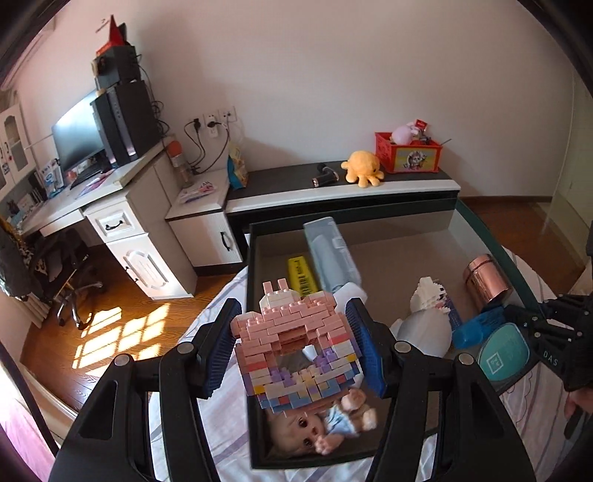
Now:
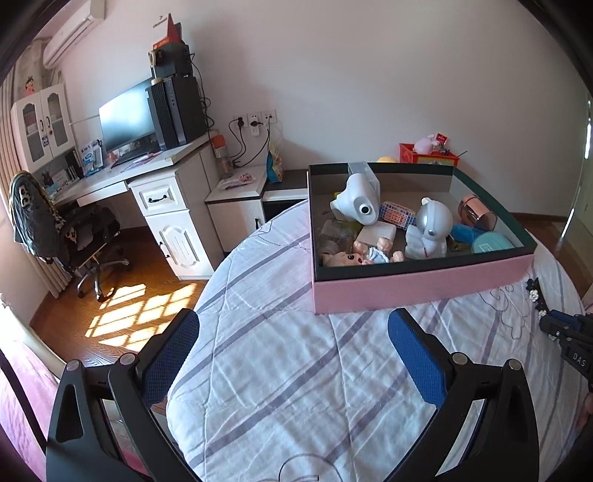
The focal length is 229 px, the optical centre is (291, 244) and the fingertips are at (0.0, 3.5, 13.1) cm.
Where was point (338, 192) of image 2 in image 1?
[293, 258]
